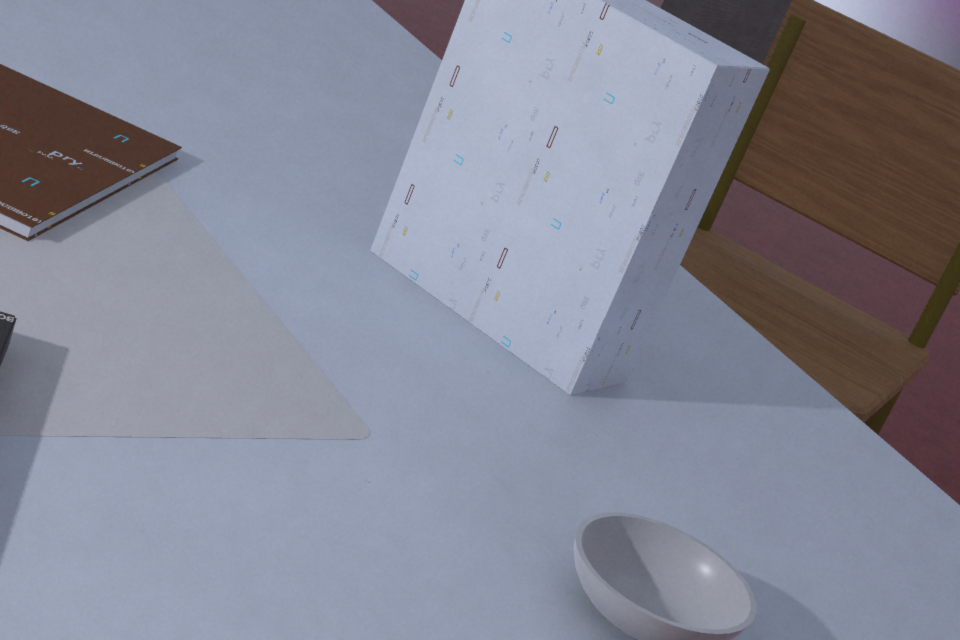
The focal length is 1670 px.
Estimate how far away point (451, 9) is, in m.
5.381
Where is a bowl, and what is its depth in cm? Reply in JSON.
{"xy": [660, 580], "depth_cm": 80.2}
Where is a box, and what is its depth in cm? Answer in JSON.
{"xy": [565, 175], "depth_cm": 95.6}
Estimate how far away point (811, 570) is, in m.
0.885
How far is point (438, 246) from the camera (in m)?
1.019
